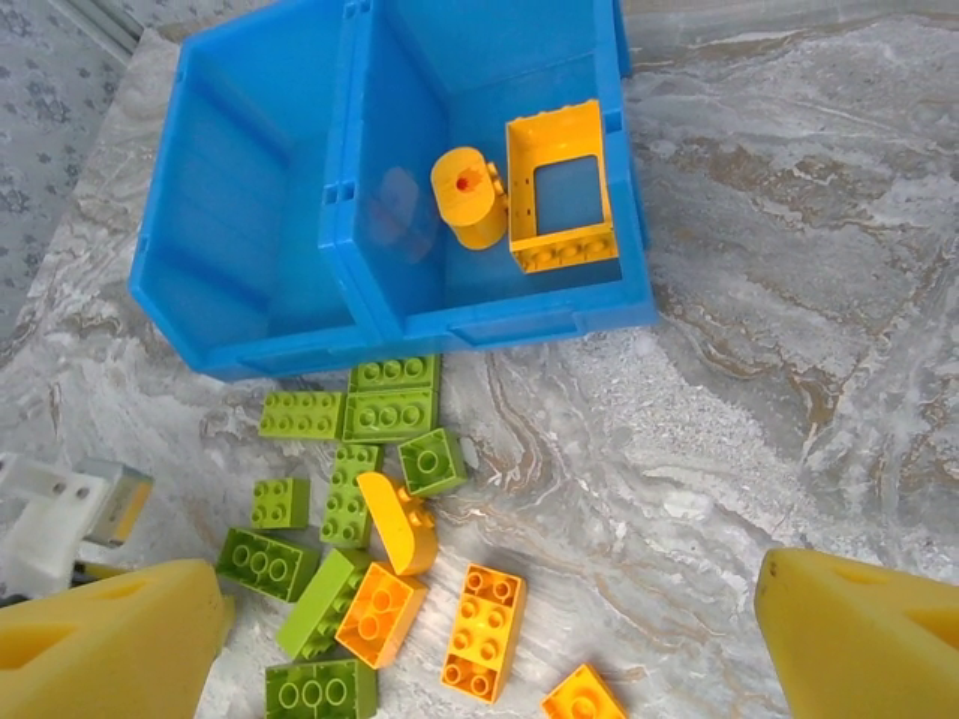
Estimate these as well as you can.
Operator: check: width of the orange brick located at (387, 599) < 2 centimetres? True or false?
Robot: False.
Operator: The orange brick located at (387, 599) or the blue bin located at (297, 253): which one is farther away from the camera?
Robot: The blue bin.
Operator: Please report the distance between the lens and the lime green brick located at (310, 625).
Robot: 33.3 centimetres.
